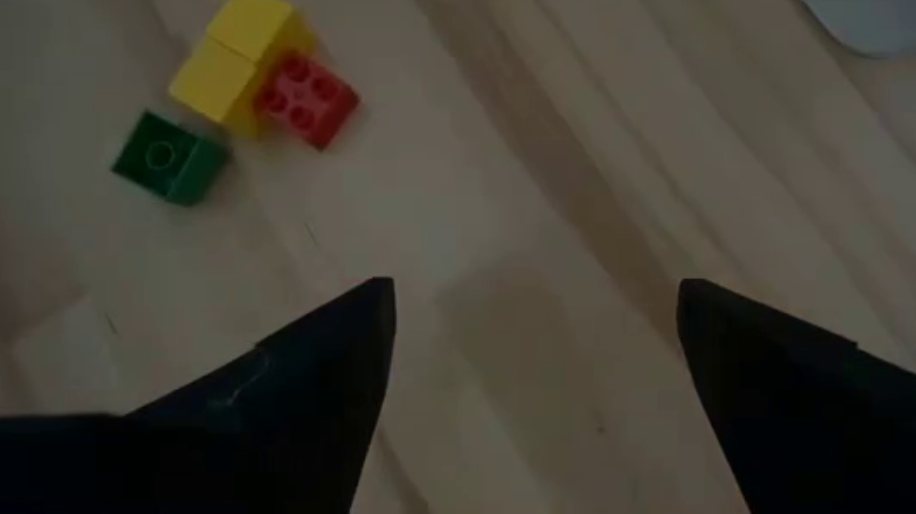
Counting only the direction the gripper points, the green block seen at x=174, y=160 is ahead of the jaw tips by 13.8 cm.
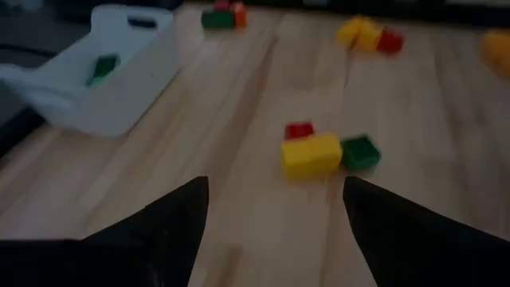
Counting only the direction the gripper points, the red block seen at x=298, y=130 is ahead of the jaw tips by 19.3 cm.
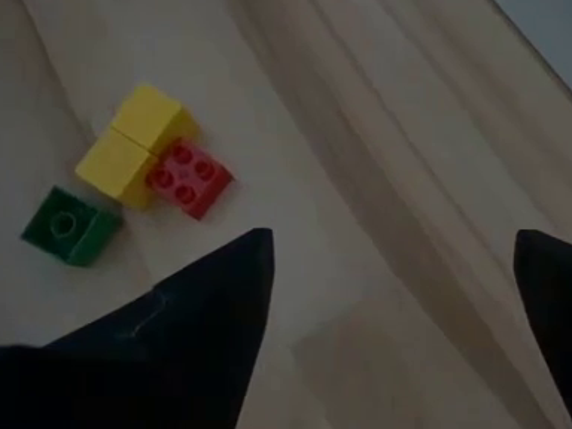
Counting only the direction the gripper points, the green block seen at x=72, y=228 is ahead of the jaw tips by 12.7 cm.
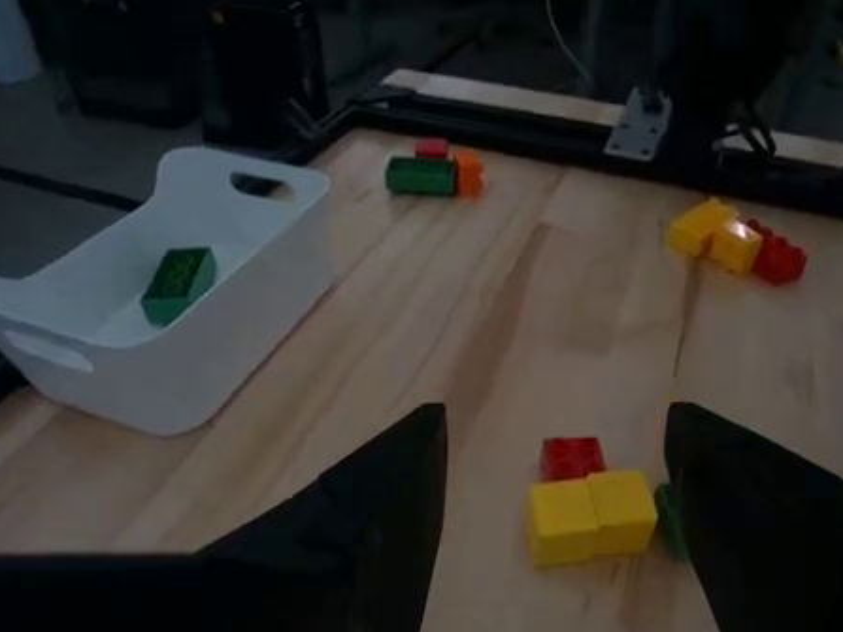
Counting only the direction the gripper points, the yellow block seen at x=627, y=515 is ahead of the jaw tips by 15.2 cm.
